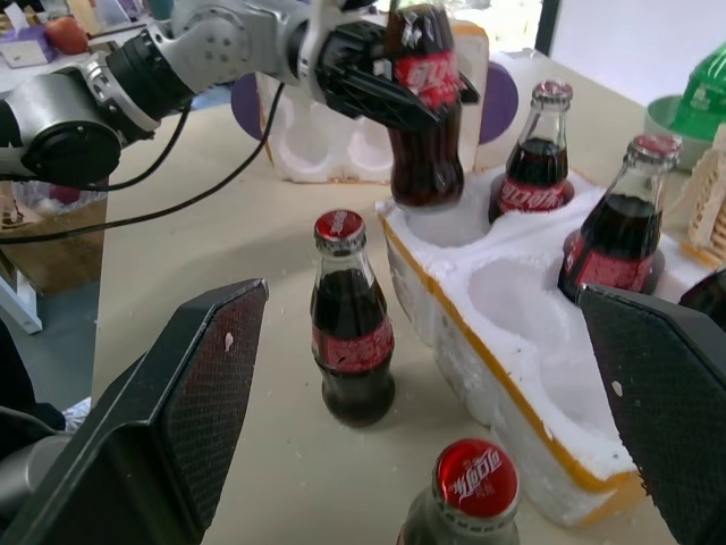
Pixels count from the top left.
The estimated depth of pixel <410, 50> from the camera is 10in.
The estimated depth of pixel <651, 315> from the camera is 3in.
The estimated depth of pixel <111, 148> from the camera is 13in.
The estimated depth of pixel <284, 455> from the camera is 13in.
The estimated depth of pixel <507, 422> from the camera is 11in.
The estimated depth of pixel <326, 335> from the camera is 11in.
